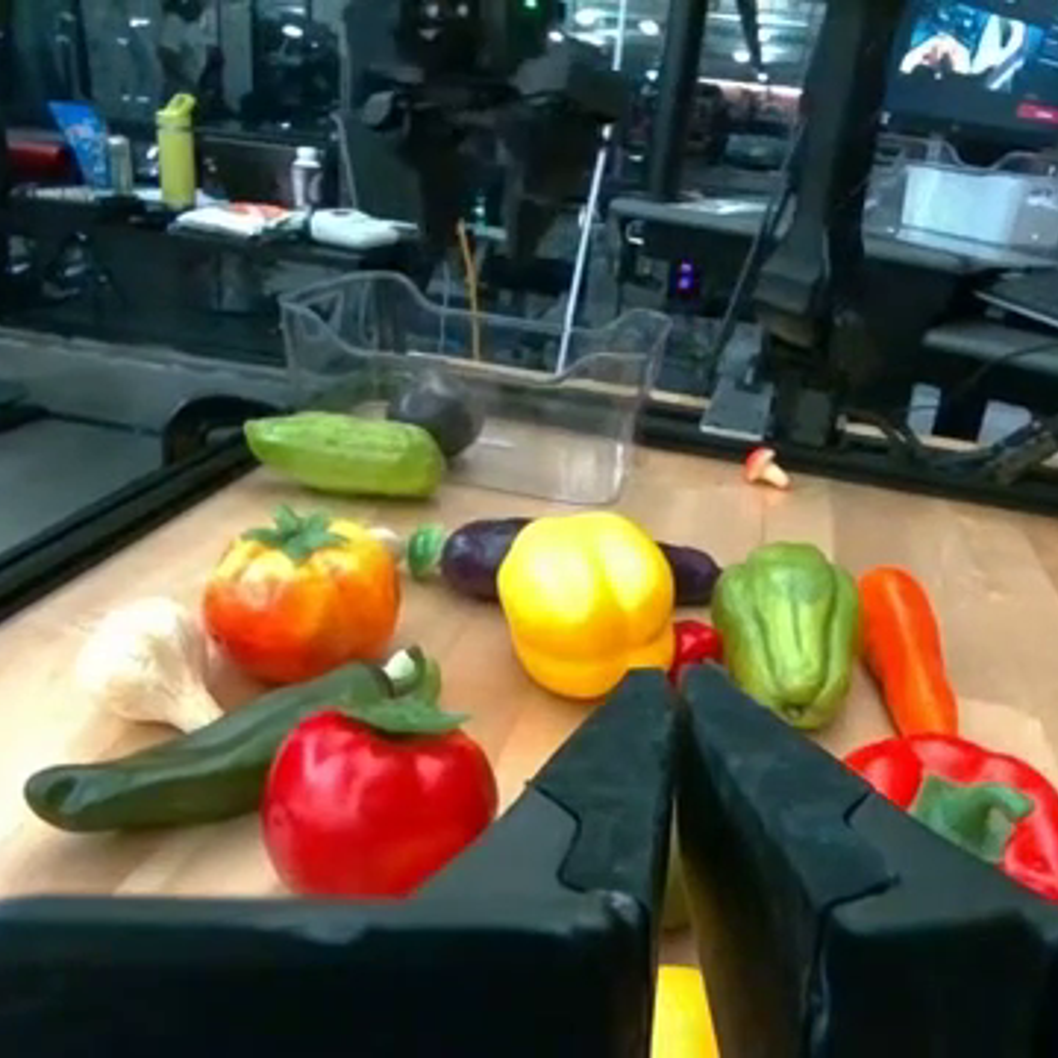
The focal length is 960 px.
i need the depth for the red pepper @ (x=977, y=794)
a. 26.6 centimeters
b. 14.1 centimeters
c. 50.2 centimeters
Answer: a. 26.6 centimeters
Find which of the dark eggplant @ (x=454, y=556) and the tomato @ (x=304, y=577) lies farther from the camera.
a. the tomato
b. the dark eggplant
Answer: b. the dark eggplant
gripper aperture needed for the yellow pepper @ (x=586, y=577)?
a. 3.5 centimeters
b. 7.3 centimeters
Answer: b. 7.3 centimeters
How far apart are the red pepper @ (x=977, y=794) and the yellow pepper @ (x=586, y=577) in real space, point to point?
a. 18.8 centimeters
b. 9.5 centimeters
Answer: a. 18.8 centimeters
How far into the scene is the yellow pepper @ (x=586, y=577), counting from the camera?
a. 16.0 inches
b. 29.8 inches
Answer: a. 16.0 inches
